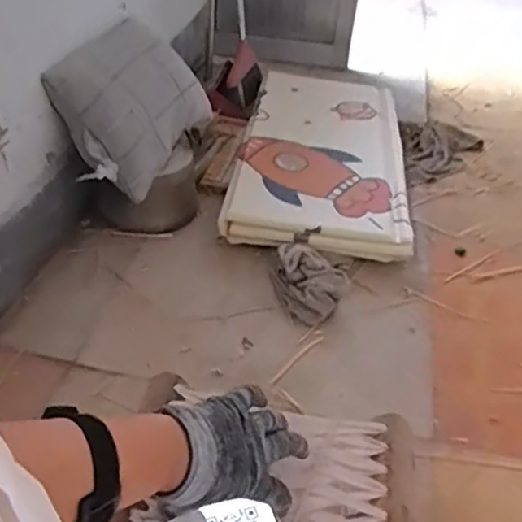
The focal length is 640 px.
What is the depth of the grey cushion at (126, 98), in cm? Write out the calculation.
Edge pixels: (50, 67), (145, 198)
Real size ≈ 33.7 cm
Apparent size = √((145 - 50)² + (198 - 67)²) = 162 px
Distance = focal length · real size / apparent size = 640 · 33.7 / 162 = 133.1 cm
